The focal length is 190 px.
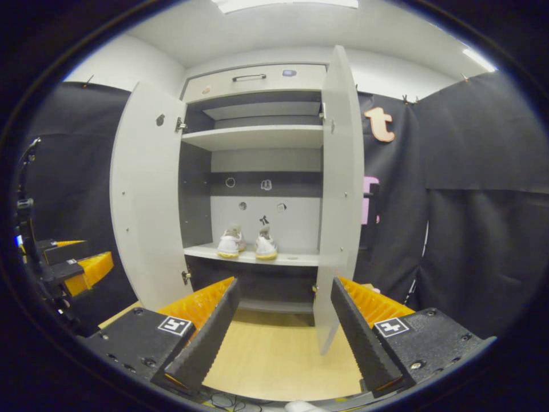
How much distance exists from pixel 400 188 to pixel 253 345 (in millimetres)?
1160

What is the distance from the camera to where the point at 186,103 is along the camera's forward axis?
1.636ft

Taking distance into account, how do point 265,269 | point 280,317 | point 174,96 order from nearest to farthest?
point 174,96, point 280,317, point 265,269

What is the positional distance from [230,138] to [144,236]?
1.442 feet

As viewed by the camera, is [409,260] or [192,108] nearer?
[192,108]

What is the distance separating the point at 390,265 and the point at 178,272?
1.181 m

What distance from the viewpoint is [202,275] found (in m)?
0.677

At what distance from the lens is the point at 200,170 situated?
686 mm

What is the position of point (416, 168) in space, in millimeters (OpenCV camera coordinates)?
(875, -273, 859)

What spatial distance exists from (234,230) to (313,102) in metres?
0.597

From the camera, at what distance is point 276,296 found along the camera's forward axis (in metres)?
0.608

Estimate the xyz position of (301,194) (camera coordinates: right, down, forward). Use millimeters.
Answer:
(108, -52, 736)

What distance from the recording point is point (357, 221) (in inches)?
9.28

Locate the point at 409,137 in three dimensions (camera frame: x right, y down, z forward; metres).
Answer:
(0.855, -0.515, 0.858)

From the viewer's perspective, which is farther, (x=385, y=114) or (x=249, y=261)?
(x=385, y=114)

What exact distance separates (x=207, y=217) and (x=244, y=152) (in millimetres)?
356

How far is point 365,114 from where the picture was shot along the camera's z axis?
3.026 feet

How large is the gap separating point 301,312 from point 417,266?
97.1 centimetres

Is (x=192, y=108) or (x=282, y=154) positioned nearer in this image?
(x=192, y=108)

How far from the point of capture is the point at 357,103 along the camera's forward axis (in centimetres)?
21.6

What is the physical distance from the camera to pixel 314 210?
0.735m

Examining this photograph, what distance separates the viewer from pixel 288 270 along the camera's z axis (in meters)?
0.778

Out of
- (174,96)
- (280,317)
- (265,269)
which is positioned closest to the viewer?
(174,96)
